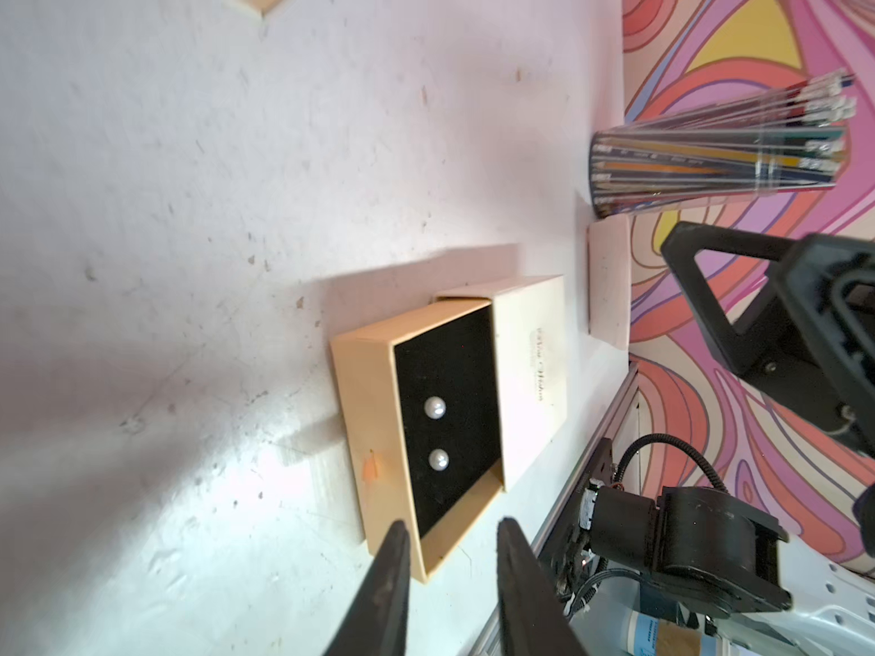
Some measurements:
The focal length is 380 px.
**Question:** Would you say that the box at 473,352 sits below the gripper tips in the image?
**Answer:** No.

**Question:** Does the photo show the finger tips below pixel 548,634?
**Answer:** No.

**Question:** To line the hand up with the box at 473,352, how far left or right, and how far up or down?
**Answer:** 11 millimetres to the right; 7 millimetres up.

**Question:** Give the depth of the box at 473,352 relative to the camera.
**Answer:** 163 millimetres.

